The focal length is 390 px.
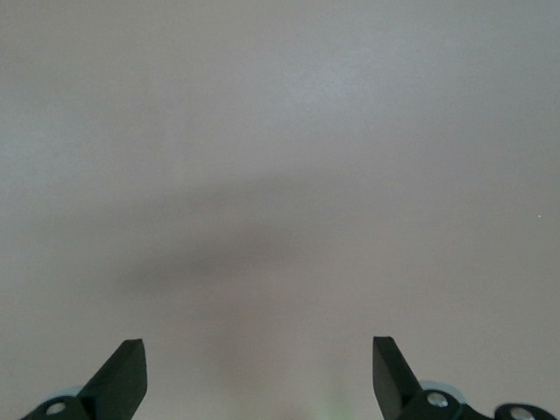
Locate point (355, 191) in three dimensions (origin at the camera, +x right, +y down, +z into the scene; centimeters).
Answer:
(11.8, -3.0, 60.2)

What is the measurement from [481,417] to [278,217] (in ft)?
1.686

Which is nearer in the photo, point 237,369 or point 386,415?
point 386,415

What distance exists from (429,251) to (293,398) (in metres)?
0.336

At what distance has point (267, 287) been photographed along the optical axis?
0.630 metres

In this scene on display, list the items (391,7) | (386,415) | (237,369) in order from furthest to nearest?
(237,369) → (391,7) → (386,415)

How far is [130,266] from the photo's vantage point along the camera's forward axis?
0.624 m

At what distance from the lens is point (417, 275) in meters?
0.621

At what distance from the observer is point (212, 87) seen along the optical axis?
22.75 inches

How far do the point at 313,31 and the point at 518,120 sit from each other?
339mm

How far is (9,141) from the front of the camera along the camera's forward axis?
1.915 feet

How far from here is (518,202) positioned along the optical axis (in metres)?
0.602

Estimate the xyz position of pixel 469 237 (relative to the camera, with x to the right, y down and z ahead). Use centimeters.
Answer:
(30.2, 4.4, 61.0)

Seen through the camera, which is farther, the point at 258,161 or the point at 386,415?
the point at 258,161

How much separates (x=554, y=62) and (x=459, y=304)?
15.71 inches

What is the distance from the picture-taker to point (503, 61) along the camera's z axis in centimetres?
56.4

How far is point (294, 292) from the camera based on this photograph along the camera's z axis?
63.0 centimetres

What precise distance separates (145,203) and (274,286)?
24.4 centimetres

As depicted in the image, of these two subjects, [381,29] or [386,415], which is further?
[381,29]

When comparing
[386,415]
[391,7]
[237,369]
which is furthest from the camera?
[237,369]

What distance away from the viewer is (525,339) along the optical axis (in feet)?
2.090

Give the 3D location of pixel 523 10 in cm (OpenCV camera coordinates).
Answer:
(35.9, -29.5, 55.5)

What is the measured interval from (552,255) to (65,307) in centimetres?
79.7
